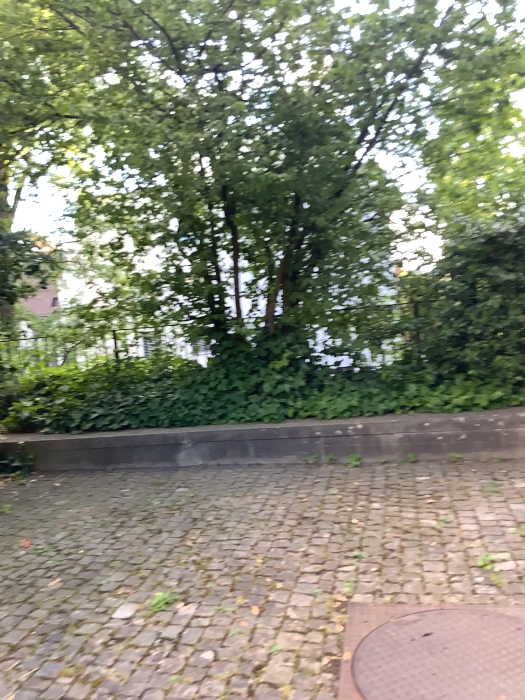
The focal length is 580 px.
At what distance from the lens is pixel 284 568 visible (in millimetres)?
2982

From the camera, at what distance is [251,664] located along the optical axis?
2184 millimetres

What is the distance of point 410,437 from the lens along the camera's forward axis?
4.73m

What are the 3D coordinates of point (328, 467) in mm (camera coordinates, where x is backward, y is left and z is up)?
(-4695, -543, -1019)

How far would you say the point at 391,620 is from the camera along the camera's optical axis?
242cm

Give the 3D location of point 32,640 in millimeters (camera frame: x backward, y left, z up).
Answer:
(-2424, 959, -1249)

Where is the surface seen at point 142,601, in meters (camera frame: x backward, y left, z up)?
(-2.71, 0.56, -1.22)

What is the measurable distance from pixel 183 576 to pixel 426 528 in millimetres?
1416

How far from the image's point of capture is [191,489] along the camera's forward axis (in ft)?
14.3

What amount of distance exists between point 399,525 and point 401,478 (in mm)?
858

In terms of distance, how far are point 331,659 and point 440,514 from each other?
1573mm

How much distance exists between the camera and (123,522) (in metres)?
3.79

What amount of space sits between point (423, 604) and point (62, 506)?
2.72 m

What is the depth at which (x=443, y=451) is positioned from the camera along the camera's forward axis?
4555mm

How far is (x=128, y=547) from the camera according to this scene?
3.38 metres

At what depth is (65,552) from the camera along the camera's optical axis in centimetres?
334
